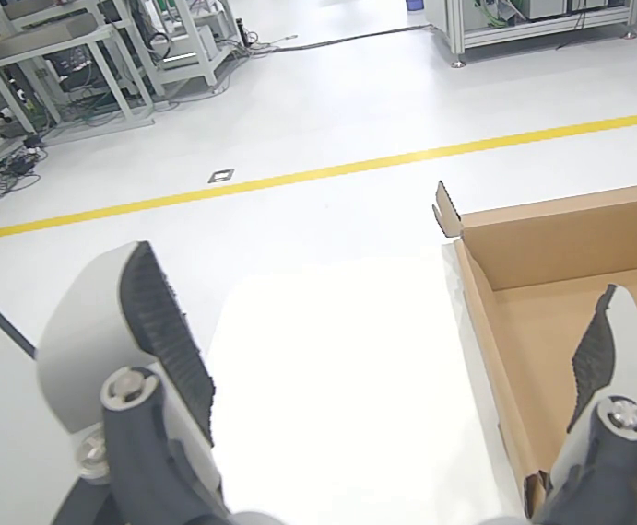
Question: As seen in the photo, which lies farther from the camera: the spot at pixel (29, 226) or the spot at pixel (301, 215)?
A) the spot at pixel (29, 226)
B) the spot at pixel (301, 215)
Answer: A

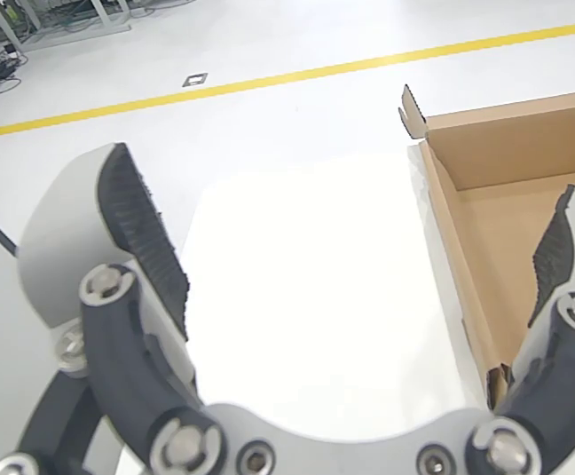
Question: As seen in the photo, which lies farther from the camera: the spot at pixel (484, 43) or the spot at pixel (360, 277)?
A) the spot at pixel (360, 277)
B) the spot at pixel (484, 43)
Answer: B

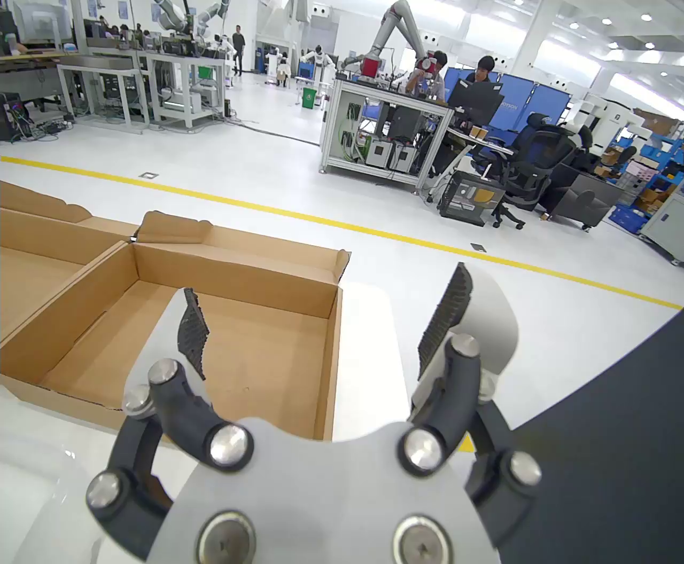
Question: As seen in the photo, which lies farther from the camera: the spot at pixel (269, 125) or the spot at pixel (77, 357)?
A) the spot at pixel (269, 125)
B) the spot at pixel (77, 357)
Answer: A

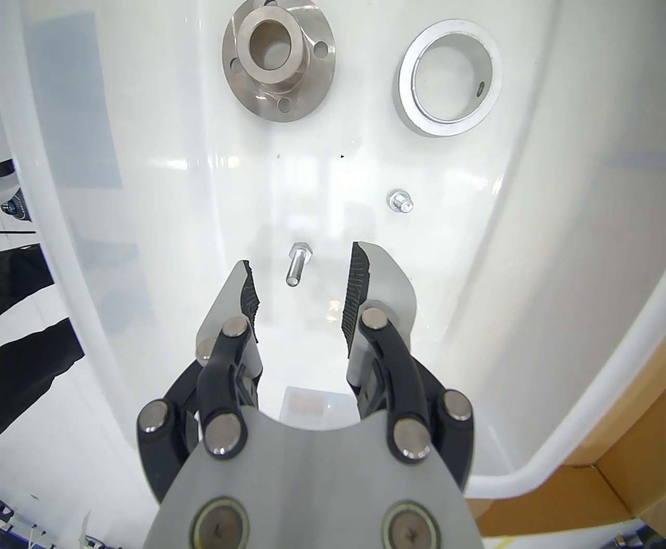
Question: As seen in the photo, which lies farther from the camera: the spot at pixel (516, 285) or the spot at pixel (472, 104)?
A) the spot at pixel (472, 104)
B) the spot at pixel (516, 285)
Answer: B

